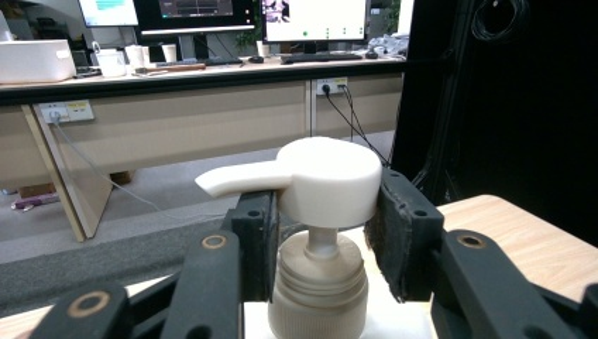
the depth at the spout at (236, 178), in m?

0.083 meters

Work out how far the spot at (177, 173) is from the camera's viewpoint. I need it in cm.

211.9 centimeters

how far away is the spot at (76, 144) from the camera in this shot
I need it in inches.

50.9 inches

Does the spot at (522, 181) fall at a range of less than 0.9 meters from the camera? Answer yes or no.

no

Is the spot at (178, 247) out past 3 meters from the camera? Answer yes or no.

no

